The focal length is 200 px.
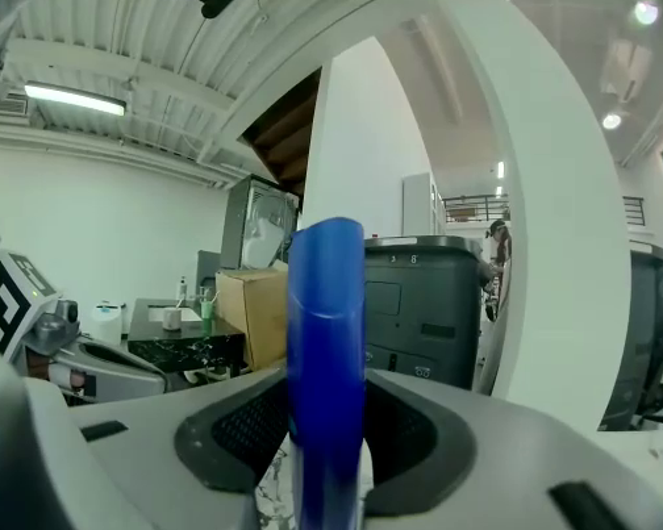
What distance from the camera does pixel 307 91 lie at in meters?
1.450

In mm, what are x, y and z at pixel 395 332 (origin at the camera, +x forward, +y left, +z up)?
(703, -240, -250)

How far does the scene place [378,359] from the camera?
0.726 metres

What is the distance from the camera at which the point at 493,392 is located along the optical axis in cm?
37.8

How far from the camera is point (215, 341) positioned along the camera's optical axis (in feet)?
2.516

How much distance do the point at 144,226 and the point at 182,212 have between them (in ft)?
2.107

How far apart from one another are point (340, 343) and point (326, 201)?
0.995 meters

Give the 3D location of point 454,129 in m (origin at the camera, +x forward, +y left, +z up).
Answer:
(3.750, -2.881, 3.188)

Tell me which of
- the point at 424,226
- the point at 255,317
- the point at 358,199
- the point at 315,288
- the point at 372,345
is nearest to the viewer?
the point at 315,288

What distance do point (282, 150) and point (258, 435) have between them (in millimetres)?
2601

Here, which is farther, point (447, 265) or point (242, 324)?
point (242, 324)

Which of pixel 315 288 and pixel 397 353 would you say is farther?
pixel 397 353

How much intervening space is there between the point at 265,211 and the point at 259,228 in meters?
0.175

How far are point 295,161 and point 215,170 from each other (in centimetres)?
137.3

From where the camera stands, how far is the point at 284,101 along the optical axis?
1.673 meters

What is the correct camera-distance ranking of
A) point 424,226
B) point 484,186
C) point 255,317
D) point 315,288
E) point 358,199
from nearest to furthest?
point 315,288 → point 255,317 → point 358,199 → point 424,226 → point 484,186

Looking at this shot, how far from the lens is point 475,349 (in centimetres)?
59.7

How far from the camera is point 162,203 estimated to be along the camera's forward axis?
243.6 centimetres

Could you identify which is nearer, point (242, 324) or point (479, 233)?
point (242, 324)

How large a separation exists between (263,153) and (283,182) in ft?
1.502

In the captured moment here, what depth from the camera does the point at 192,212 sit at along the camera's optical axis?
2831 millimetres

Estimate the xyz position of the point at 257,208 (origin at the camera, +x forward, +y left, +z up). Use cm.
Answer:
(166.2, 65.4, 50.6)

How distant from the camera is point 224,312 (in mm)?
1060
